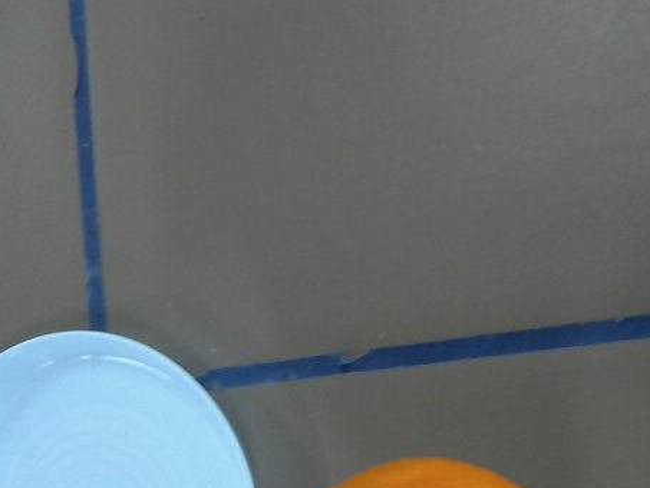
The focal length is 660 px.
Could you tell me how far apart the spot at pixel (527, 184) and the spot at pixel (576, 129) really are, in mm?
33 millimeters

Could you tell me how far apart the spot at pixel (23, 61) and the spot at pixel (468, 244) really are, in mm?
272 millimeters

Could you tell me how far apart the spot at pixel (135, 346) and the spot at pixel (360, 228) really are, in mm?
119 millimeters

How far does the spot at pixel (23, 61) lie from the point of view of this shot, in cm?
38.7 centimeters

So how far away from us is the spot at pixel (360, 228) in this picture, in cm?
31.6 centimeters

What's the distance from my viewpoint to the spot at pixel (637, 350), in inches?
10.7 inches

